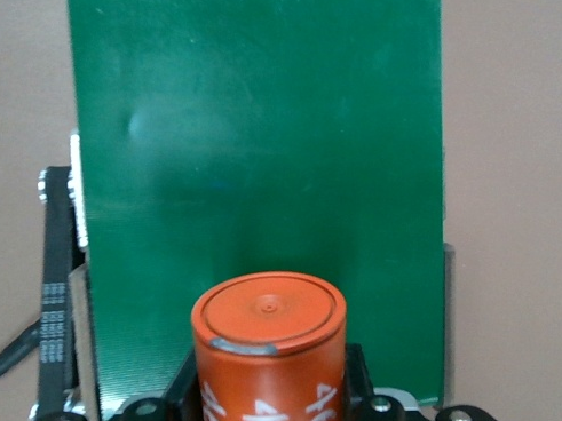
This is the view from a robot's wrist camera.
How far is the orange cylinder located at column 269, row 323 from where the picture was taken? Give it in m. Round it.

0.11

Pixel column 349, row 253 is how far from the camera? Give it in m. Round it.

0.19

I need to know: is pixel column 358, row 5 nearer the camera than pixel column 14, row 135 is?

yep

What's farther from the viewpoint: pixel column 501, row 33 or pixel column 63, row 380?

pixel column 501, row 33

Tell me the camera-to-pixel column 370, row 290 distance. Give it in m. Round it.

0.19

